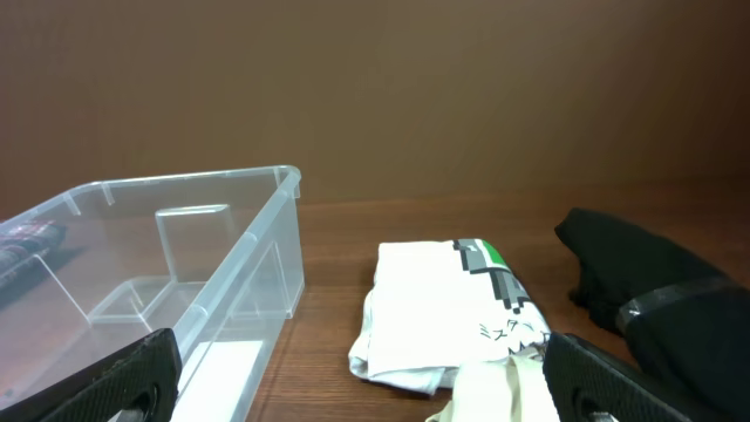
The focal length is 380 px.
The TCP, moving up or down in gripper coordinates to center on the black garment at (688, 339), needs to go 10.3cm down.
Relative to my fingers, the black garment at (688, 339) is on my right.
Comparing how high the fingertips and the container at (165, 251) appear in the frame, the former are lower.
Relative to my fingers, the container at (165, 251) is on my left.
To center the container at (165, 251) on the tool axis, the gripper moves 25.2cm left and 16.5cm down.
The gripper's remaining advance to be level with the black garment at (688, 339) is 11.3cm.
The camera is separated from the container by 45.9cm.
